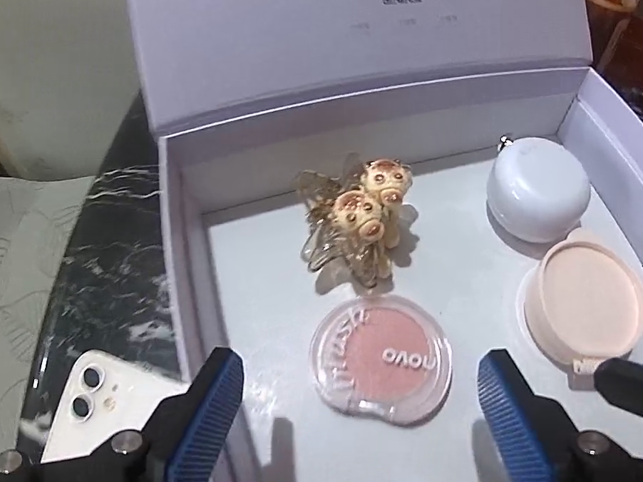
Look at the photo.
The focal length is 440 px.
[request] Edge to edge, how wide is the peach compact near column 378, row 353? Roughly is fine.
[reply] 6 cm
